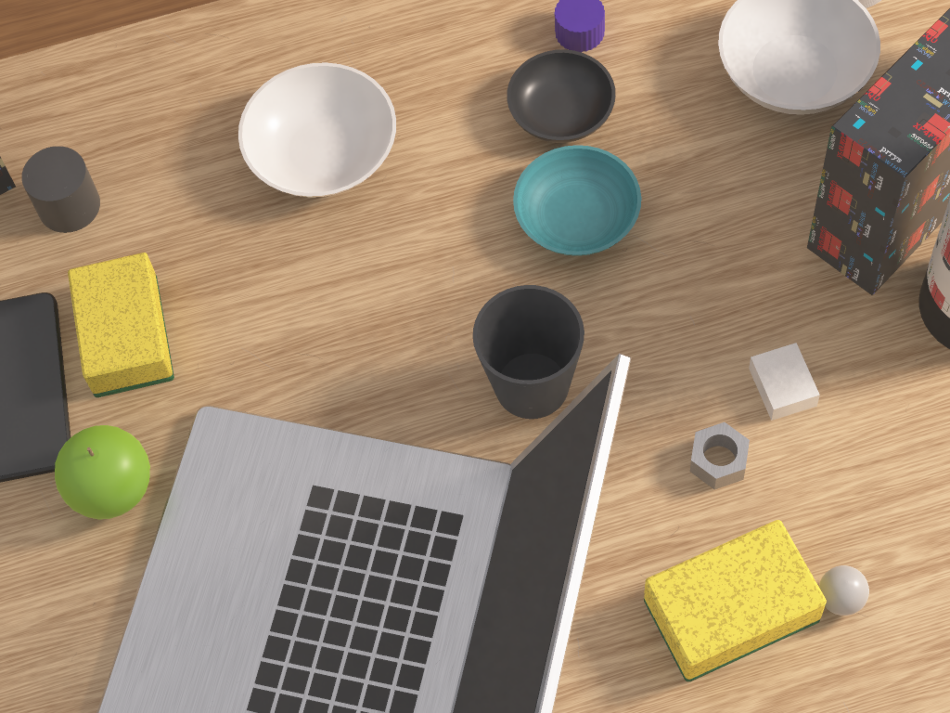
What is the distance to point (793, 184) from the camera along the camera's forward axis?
1444mm

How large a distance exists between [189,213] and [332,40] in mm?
193

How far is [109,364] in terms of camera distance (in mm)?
1366

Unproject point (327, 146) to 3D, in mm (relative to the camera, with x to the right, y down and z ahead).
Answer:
(-116, -166, 1479)

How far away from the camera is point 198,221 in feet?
4.788

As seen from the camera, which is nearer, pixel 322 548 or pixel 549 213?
pixel 322 548

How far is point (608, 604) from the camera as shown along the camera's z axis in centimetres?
130.1

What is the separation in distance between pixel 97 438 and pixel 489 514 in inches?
11.01

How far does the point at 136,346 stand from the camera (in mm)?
1371

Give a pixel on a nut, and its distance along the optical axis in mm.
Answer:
[725,440], 1339 mm

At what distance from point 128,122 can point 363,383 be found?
30.9cm

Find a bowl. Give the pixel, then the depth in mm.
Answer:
(577,200), 1444 mm

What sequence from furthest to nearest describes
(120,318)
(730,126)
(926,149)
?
(730,126) → (120,318) → (926,149)

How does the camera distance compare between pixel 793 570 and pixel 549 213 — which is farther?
pixel 549 213

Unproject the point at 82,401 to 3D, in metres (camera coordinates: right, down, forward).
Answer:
(-0.292, 0.033, 1.395)

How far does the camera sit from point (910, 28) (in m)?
1.503

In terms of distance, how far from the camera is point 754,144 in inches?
57.57

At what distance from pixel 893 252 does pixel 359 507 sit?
42.8cm

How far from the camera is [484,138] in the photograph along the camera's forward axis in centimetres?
147.9
